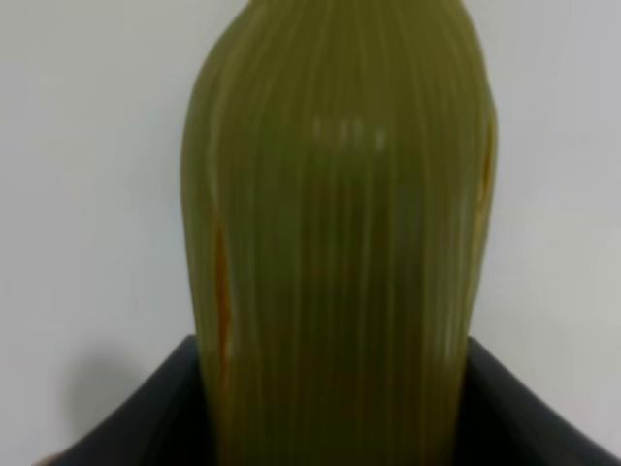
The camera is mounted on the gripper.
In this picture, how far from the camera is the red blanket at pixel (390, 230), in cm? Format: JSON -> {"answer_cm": null}
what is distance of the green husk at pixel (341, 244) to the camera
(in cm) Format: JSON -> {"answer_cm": 8.3}
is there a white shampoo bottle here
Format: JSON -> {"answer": false}
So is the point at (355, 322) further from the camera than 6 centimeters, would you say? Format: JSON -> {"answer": true}
